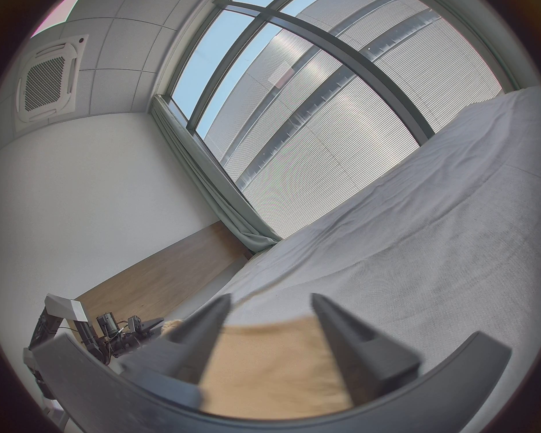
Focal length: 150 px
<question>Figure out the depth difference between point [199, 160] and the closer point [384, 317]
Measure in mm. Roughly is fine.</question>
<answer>1169</answer>
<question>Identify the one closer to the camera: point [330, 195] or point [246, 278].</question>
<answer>point [246, 278]</answer>
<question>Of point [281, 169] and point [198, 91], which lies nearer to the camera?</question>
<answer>point [281, 169]</answer>
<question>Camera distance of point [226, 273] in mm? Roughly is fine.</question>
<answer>1147</answer>
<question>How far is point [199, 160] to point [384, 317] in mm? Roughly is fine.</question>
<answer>1567</answer>
